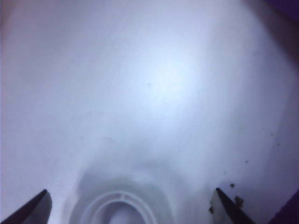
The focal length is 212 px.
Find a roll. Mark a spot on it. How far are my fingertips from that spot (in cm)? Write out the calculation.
Where the fingertips would meet: pixel (132, 194), depth ≈ 9.6 cm
Roll: pixel (122, 205), depth ≈ 10.6 cm
Forward = object depth − fingertip depth = 10.6 − 9.6 = 1.0 cm
Right of the fingertips ≈ -0.6 cm
Down from the fingertips ≈ 1.0 cm
Distance = √(forward² + right² + down²) = √(1.0² + (-0.6)² + 1.0²) = 1.5 cm
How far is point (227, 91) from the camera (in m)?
0.11
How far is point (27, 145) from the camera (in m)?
0.12
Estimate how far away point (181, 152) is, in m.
0.11
